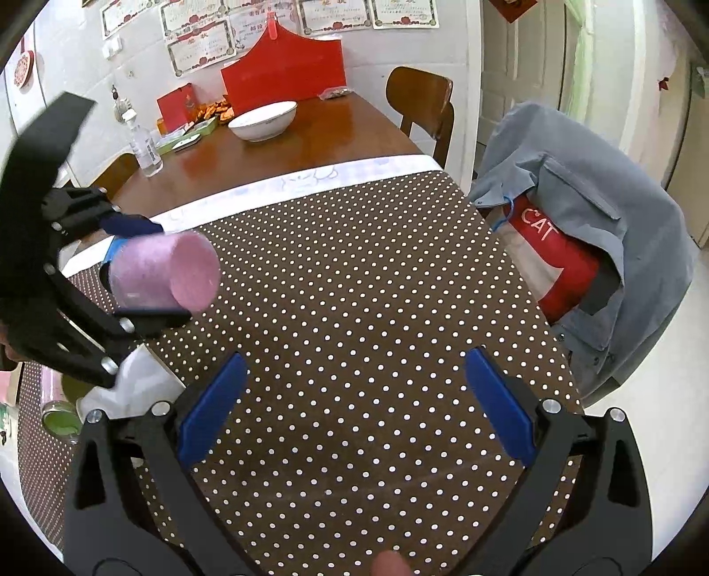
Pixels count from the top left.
<question>I'm trying to figure out if the point at (326, 123) or the point at (330, 433) is closer to the camera. Which?</question>
<answer>The point at (330, 433) is closest.</answer>
<question>ok so the point at (531, 88) and the point at (446, 282), which one is further away from the camera in this shot</question>
<answer>The point at (531, 88) is the farther one.</answer>
<question>Measure the straight-line distance from the point at (326, 123) to the point at (261, 152).</question>
<answer>Roughly 17.4 centimeters.</answer>
<question>Estimate depth: the point at (278, 165).</question>
<answer>Maybe 43.2 centimeters.</answer>
<question>What is the Euclidean distance between the point at (330, 433) and the point at (531, 88)?</question>
<answer>About 221.6 centimeters.</answer>
<question>Estimate the camera's range to the point at (261, 152).</question>
<answer>The depth is 49.3 centimeters.</answer>
<question>How far from the point at (446, 282) is the point at (391, 459)?</question>
<answer>Approximately 15.2 centimeters.</answer>
<question>Distance of the point at (391, 459) from the lens?</question>
<answer>I'd estimate 14.7 centimeters.</answer>
